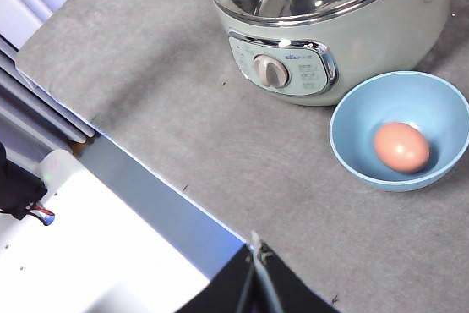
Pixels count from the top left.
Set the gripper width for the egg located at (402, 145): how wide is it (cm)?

5.4

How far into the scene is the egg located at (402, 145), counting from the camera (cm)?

35.3

